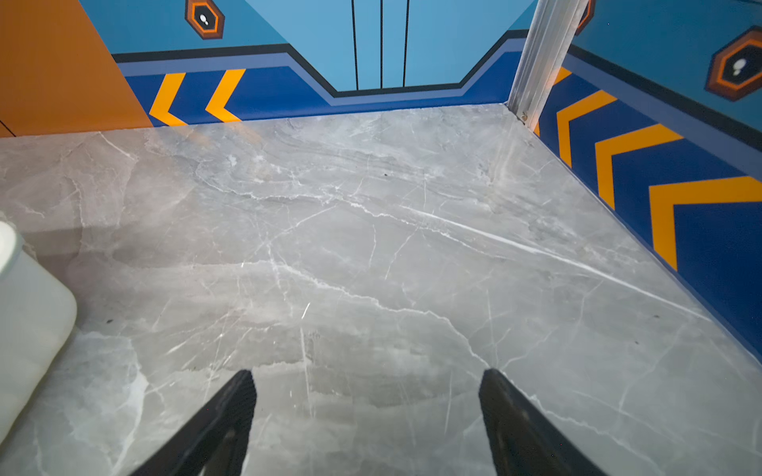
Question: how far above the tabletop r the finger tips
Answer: approx. 7.0 cm

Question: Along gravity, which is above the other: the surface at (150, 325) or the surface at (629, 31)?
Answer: the surface at (629, 31)

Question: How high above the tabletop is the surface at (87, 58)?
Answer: approx. 7.3 cm

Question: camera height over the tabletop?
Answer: approx. 17.3 cm

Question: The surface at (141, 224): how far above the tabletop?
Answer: approx. 0.0 cm

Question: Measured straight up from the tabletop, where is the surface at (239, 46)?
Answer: approx. 7.7 cm

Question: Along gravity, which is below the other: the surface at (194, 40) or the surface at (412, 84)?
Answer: the surface at (412, 84)

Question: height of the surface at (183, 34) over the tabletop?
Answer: approx. 9.2 cm

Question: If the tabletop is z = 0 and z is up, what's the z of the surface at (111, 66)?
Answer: approx. 6.2 cm

